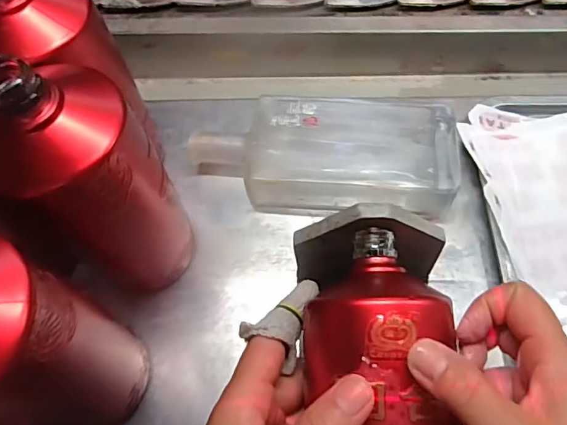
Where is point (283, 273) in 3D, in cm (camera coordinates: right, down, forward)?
(0.2, 4.8, 40.5)

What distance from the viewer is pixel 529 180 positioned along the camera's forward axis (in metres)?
0.41

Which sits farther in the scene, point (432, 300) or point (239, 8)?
point (239, 8)

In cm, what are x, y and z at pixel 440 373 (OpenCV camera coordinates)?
(7.0, 7.0, 21.6)

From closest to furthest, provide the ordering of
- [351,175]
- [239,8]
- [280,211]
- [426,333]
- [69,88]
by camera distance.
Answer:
1. [426,333]
2. [69,88]
3. [351,175]
4. [280,211]
5. [239,8]

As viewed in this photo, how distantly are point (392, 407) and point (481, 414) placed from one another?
0.04 m

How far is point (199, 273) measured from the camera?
0.41 metres

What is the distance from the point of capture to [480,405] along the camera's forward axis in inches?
8.11

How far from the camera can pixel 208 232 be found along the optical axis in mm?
428

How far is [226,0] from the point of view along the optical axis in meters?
0.49

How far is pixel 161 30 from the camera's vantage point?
0.48m

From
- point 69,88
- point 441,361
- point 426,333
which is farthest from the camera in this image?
point 69,88

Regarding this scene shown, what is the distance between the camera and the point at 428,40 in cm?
46.7

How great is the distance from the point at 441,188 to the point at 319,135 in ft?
0.36

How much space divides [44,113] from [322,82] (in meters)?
0.34

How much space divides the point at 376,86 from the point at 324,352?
0.34 metres

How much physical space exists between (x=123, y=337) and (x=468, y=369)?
0.712 feet

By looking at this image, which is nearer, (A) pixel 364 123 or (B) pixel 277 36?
(A) pixel 364 123

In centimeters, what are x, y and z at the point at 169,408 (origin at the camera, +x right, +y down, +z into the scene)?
(-7.7, 13.5, 36.9)

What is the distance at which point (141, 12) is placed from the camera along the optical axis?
51.1 centimetres

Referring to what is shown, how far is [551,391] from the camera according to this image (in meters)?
0.21

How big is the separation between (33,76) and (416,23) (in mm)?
362

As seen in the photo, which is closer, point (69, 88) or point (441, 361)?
point (441, 361)
